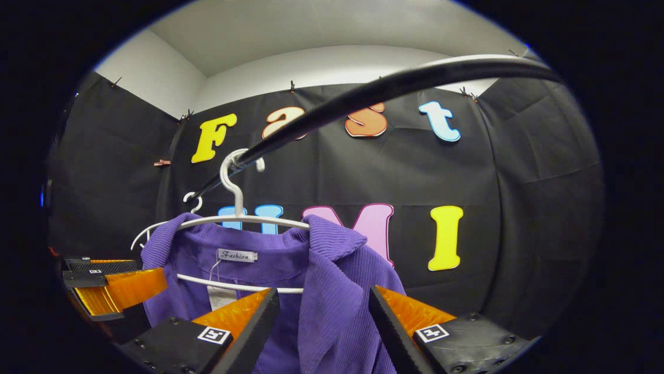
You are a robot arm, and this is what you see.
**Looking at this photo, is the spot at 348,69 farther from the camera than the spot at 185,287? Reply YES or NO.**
YES

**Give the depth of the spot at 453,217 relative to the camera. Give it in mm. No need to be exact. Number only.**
637

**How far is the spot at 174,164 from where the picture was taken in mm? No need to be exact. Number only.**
840

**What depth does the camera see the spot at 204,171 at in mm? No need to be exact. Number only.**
805

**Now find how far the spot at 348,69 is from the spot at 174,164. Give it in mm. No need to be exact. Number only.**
1599

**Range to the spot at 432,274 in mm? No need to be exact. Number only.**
578

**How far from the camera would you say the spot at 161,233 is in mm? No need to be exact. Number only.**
162

